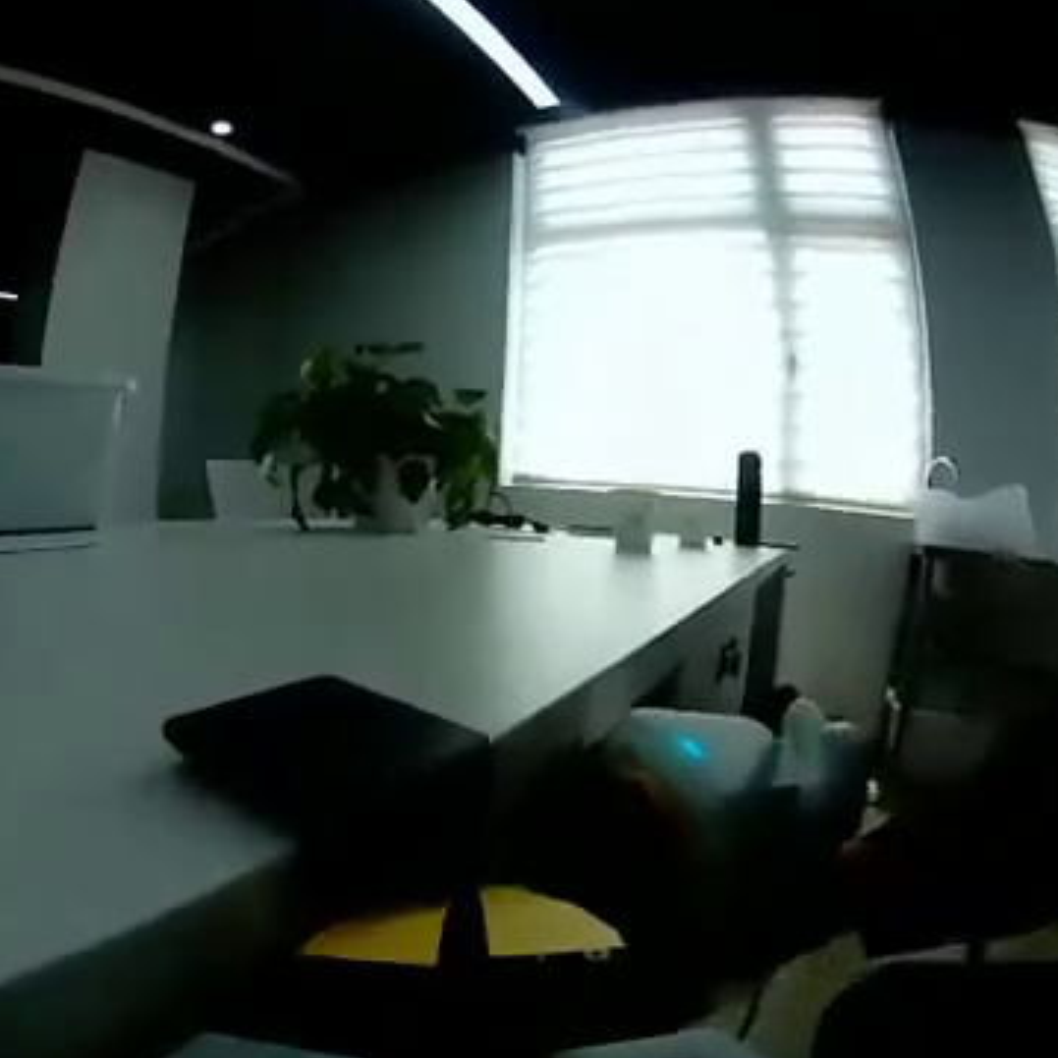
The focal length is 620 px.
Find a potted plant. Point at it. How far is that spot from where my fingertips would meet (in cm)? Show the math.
Where the fingertips would meet: pixel (448, 827), depth ≈ 12.4 cm
Potted plant: pixel (393, 446), depth ≈ 95.5 cm
Forward = object depth - fingertip depth = 95.5 - 12.4 = 83.1 cm
Right of the fingertips ≈ -10.3 cm
Down from the fingertips ≈ -27.2 cm
Distance = sqrt(forward^2 + right^2 + down^2) = sqrt(83.1^2 + (-10.3)^2 + (-27.2)^2) = 88.0 cm
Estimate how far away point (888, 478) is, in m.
1.81
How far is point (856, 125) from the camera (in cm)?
164.5
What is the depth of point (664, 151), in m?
2.12
